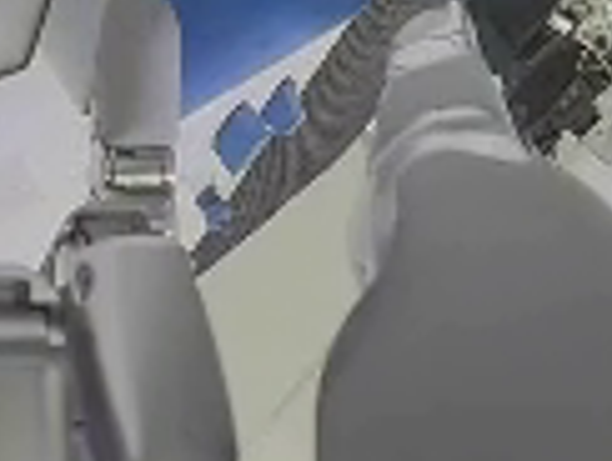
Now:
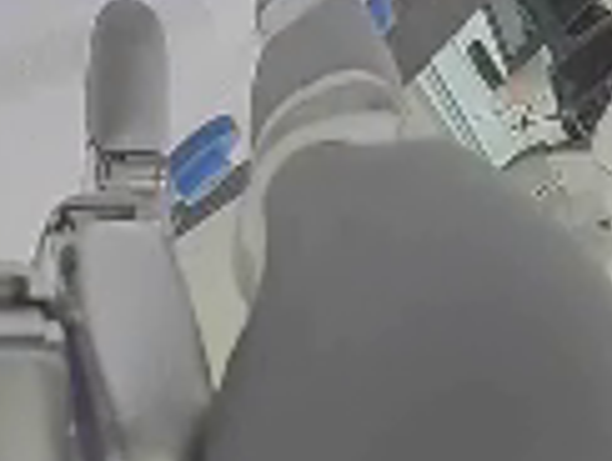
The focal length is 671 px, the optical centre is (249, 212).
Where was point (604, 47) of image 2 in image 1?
[555, 68]
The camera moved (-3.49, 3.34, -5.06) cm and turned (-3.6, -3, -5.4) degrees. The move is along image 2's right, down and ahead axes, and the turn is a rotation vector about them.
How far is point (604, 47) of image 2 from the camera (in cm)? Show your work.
Match in image 1: (555, 68)
Lens distortion: too large to triangulate
Depth: about 158.0 cm
